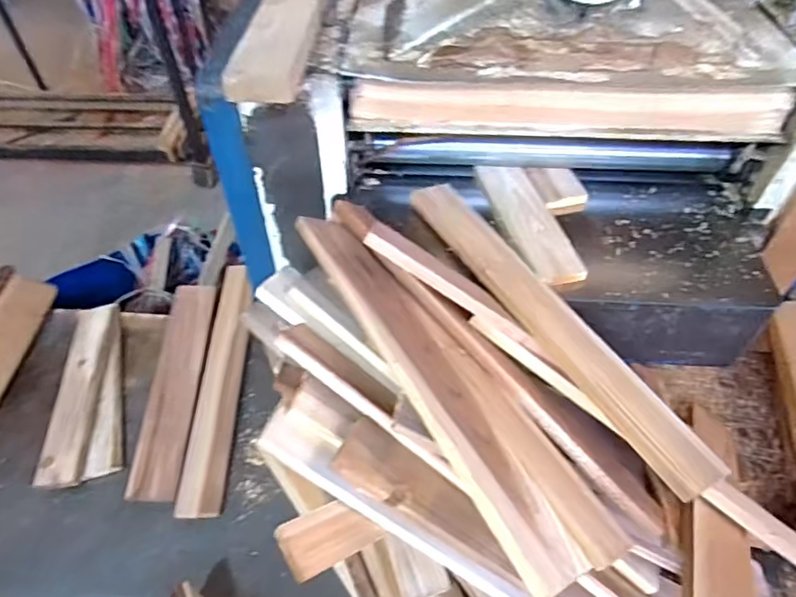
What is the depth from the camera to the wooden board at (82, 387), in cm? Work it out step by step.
Edge pixels: (108, 306), (57, 489)
True size across the line of sight: about 31.0 cm
Apparent size = sqrt((108 - 57)^2 + (489 - 306)^2) = 190 px
Focal length: about 530 px
Distance from the camera = focal length * true size / apparent size = 530 * 31.0 / 190 = 86.5 cm
